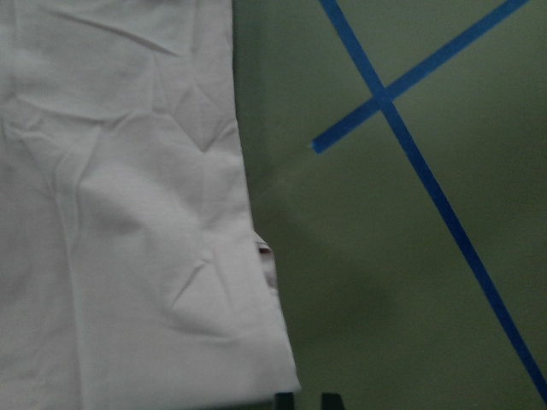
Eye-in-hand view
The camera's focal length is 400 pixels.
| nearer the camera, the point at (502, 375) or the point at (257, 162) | The point at (257, 162). |
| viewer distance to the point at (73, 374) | 21.2 cm. |
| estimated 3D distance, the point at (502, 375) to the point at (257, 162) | 24.5 cm. |
